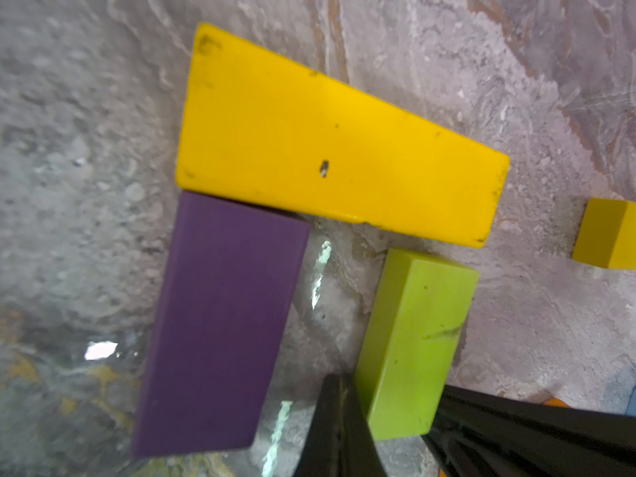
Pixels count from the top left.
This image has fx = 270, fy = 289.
For this image, determine the depth of the long yellow block at (332, 140). Roughly is fine.
Answer: 62 mm.
If I drew a straight line from the small yellow block at (627, 235) to the lime green block at (410, 343), how long would it be? Roughly is fine.
Answer: 119 mm.
How far is it from the purple block at (225, 326) over to the long yellow block at (332, 140)? Roughly is fine.
Answer: 48 mm.
Is the camera closer to the small yellow block at (627, 235) than to the lime green block at (410, 343)? Return a boolean.
Answer: False
